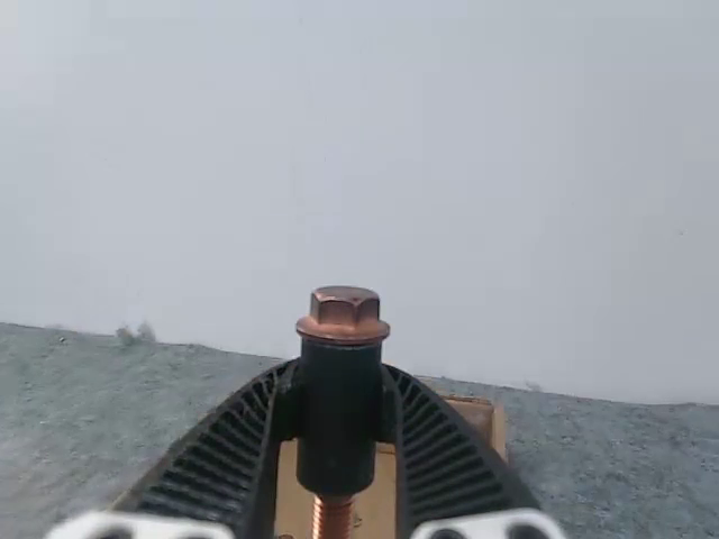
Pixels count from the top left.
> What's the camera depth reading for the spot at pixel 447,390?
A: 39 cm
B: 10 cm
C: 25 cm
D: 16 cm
A
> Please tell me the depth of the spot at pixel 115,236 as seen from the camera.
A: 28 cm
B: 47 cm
B
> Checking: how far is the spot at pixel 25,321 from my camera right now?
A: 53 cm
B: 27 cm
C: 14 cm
A
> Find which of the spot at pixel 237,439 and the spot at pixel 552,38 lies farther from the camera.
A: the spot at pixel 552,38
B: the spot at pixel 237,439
A
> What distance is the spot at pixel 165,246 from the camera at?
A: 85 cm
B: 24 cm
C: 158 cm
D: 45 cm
D
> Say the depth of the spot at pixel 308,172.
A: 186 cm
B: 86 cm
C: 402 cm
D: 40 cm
D
